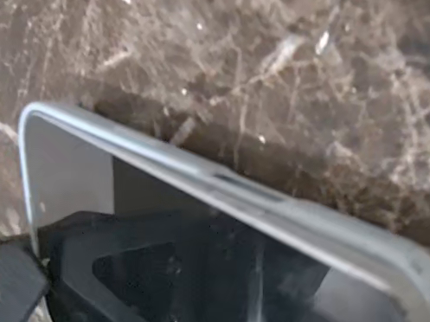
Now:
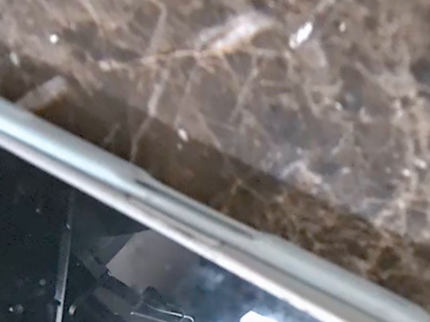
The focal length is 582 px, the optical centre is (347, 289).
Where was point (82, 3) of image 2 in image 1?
[196, 62]
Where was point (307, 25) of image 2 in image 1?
[325, 34]
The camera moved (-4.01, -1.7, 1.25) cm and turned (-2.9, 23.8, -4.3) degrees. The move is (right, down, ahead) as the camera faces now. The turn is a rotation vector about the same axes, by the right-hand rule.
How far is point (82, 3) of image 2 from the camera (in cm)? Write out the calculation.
In image 1: (196, 62)
Lens distortion: small, but non-square pixels can throw off triangulation
Depth ≈ 9.9 cm
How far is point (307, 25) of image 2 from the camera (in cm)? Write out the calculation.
In image 1: (325, 34)
Lens distortion: small, but non-square pixels can throw off triangulation
Depth ≈ 8.9 cm
